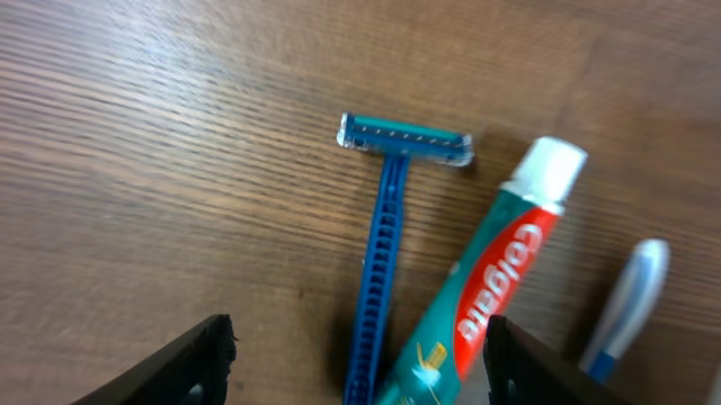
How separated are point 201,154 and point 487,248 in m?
0.11

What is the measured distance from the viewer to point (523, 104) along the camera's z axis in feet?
0.45

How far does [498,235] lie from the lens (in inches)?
4.96

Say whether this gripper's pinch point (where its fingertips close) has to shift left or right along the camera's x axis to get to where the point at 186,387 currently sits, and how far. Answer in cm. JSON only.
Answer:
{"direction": "left", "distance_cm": 3.4}

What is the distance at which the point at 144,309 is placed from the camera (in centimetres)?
13.9

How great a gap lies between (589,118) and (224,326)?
0.15 meters

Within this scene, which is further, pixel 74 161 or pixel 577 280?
pixel 577 280

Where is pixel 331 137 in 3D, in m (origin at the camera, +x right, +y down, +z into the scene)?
(-0.011, -0.024, 0.136)

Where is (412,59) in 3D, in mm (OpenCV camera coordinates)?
(19, -52, 132)

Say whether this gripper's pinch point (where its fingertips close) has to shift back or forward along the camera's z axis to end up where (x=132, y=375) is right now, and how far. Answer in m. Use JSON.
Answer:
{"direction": "back", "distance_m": 0.032}

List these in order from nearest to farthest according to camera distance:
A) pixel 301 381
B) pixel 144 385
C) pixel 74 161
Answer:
pixel 144 385 < pixel 74 161 < pixel 301 381

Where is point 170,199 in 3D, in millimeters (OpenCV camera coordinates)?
(-70, -1, 134)

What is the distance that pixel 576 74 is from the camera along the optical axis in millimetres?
138

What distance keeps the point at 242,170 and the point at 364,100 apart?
0.05m

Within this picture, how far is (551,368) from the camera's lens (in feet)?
0.21

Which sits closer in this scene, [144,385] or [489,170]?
[144,385]

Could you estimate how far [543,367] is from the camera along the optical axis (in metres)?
0.07

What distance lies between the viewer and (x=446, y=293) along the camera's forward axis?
0.14 m

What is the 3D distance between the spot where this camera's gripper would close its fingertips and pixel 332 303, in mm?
51

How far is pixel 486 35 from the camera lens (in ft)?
0.44

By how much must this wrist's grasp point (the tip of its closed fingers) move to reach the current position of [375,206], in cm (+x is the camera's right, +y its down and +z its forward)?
(0.6, -3.3, 4.0)

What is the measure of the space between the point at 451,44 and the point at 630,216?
0.334 ft

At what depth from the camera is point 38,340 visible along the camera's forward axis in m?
0.14

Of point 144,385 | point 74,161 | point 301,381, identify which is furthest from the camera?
point 301,381

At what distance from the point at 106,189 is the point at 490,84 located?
0.15 m

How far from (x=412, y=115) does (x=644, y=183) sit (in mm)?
100
